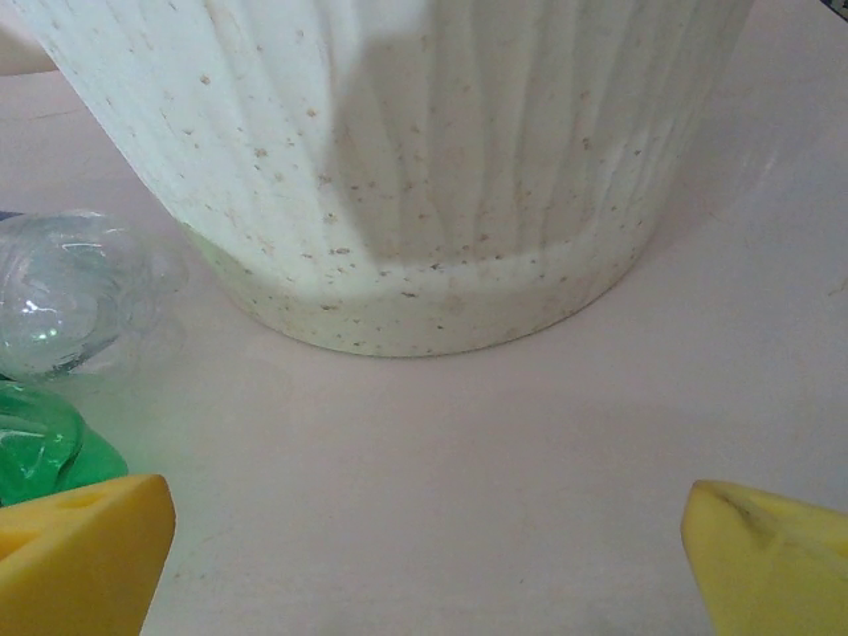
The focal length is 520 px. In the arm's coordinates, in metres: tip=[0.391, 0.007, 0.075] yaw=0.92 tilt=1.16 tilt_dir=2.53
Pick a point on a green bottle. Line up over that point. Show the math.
Green bottle: at (51, 453)
Spot straight below the gripper: (448, 583)
Offset right in the image ≈ -0.098 m
Offset up in the image ≈ 0.021 m
Image right, in the arm's axes = (cos(yaw), sin(yaw)) = (cos(0.92), sin(0.92)) = (0.606, 0.796)
Image up, in the arm's axes = (-sin(yaw), cos(yaw)) = (-0.796, 0.606)
Move = offset right * image right + offset up * image up = -0.098 * (0.606, 0.796) + 0.021 * (-0.796, 0.606) = (-0.076, -0.065) m
Goal = tip + move = (0.391, 0.007) + (-0.076, -0.065) = (0.315, -0.058) m
Length of the move = sqrt((-0.076)^2 + (-0.065)^2) = 0.100 m
Lined up already (within 0.02 m)? 0.100 >= 0.02, so no
